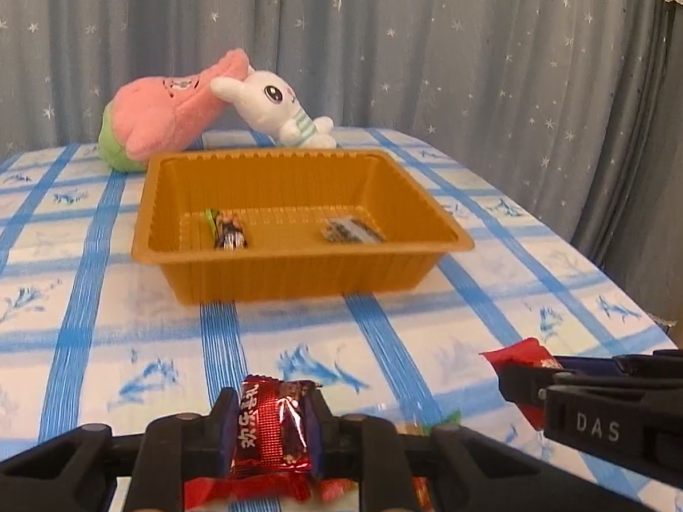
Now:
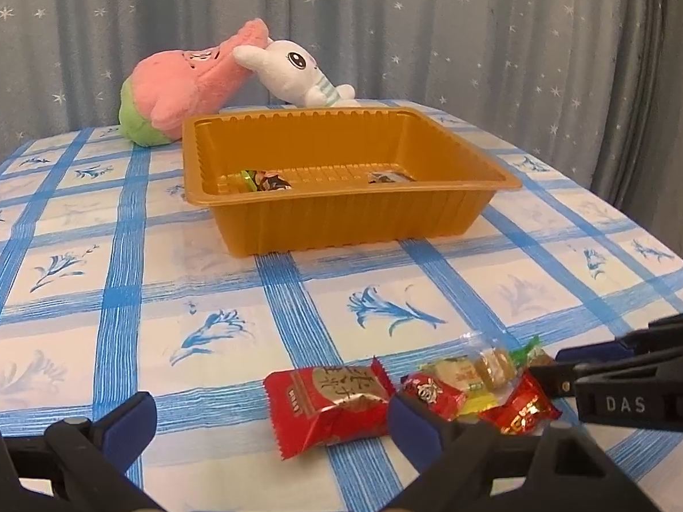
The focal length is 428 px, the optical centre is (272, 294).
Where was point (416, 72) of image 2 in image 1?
[405, 100]
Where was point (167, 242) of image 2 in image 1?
[123, 283]
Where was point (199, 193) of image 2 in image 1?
[144, 248]
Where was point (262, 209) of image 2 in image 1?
[203, 267]
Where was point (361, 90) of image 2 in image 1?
[348, 116]
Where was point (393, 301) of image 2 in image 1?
[322, 362]
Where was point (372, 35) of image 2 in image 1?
[363, 61]
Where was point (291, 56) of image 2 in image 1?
[267, 89]
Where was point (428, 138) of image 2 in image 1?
[392, 185]
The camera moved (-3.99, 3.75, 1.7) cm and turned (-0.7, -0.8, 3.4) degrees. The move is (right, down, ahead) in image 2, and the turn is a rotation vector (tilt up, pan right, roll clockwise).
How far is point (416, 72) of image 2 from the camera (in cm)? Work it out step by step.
In image 1: (405, 100)
Lens distortion: too large to triangulate
Estimated depth ≈ 83.4 cm
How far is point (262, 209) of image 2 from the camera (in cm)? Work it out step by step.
In image 1: (203, 267)
Lens distortion: small
Corrected for the turn = (203, 267) rotated by (0.7, 0.8, -3.4) degrees = (207, 266)
Shift in y = 266 - 209 = 57 px
Pixels from centre = 266 - 294 = -28 px
Depth = (focal length · move down - pixels from centre · move ahead) / shift = (428 · 3.75 - (-28) · 1.7) / 57 = (1605 - (-47.6)) / 57 = 1652.6 / 57 = 29.0 cm
